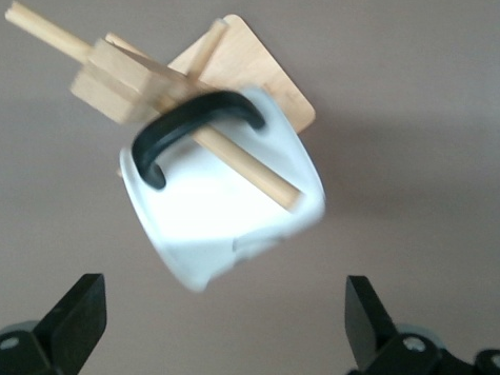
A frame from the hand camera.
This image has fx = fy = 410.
Tell me the gap between the fingertips and the black handle @ 204,107.
A. 20.6 centimetres
B. 33.1 centimetres
C. 12.8 centimetres
D. 8.0 centimetres
D.
